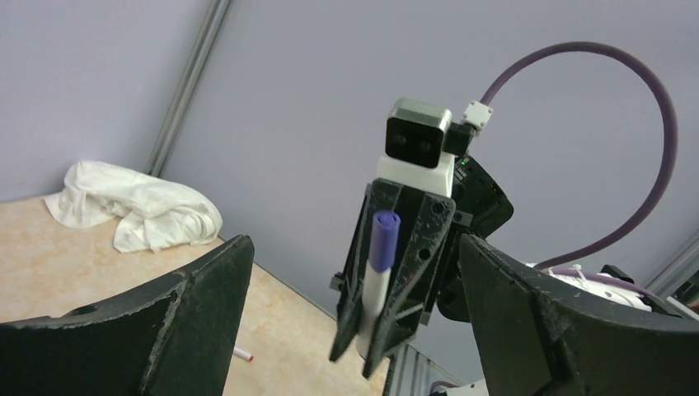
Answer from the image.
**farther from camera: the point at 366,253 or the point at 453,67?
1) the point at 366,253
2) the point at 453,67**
2)

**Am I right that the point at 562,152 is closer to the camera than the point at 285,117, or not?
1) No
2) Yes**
2)

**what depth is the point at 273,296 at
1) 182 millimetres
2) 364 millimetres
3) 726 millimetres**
3)

